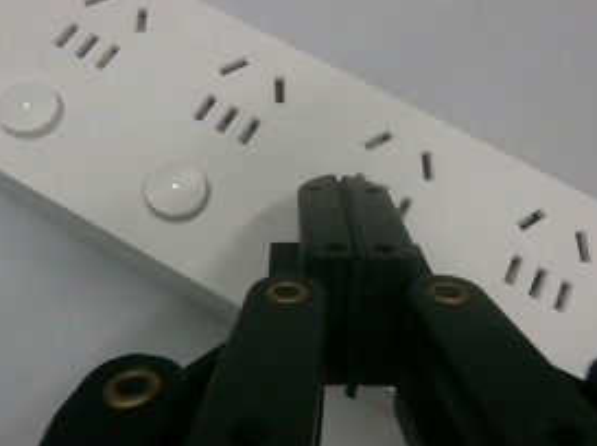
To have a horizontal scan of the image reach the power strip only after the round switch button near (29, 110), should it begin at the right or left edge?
left
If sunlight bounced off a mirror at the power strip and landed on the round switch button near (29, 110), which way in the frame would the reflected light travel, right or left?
left
